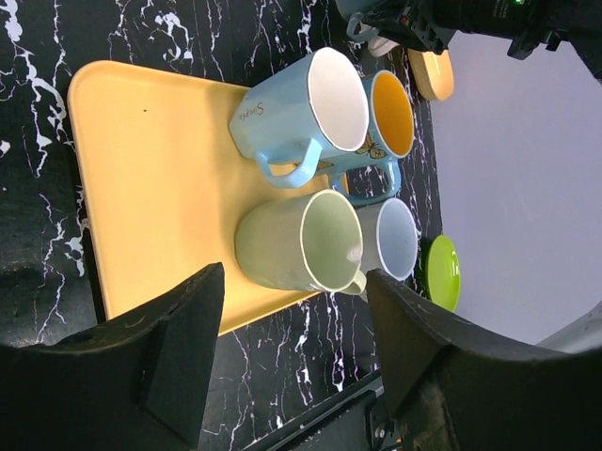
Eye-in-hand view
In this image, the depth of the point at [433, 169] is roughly 72.9 centimetres.
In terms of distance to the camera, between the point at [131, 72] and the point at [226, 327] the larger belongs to the point at [226, 327].
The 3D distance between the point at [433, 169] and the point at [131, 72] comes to 59.9 centimetres.
